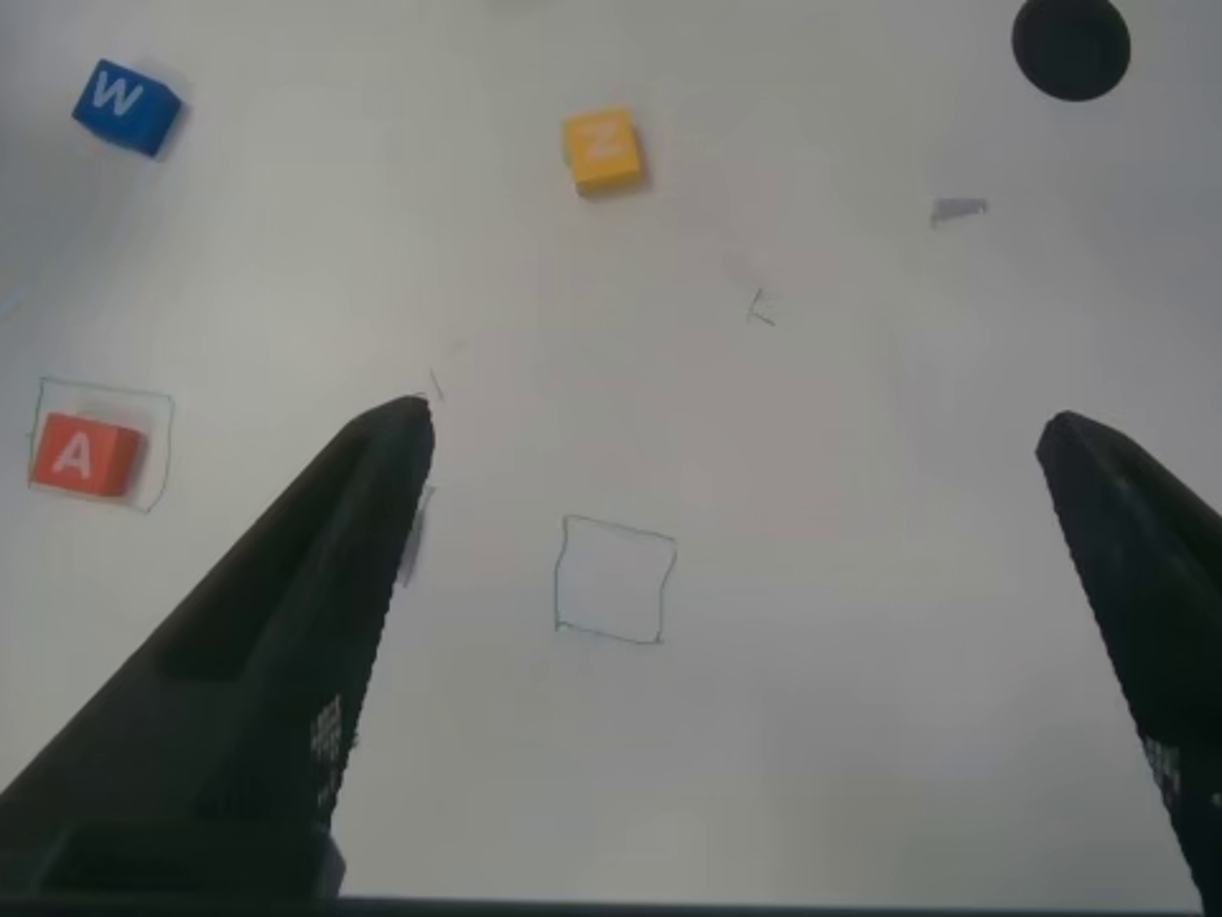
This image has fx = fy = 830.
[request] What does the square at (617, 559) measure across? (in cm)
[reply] 4.8
